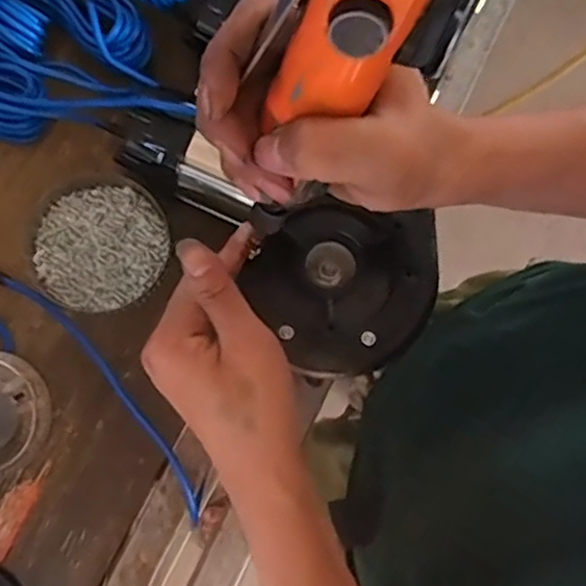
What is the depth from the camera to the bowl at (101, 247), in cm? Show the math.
Edge pixels: (30, 249), (171, 249)
Real size across the view: about 13.6 cm
Size in pixels = 171 - 30 = 141 px
Focal length: about 670 px
Depth = focal length * real size / size in pixels = 670 * 13.6 / 141 = 64.6 cm
